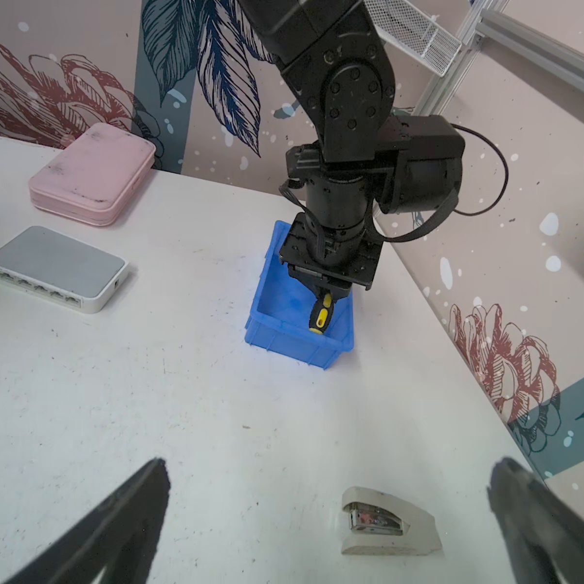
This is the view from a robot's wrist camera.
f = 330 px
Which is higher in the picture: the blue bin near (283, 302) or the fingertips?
In the picture, the blue bin near (283, 302) appears higher than the fingertips.
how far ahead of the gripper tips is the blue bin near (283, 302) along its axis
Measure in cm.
Close to 35.7 centimetres.
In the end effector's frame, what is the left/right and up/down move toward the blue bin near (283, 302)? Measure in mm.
Shift 72 millimetres left and 141 millimetres down.
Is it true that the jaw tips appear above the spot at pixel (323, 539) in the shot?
Yes.
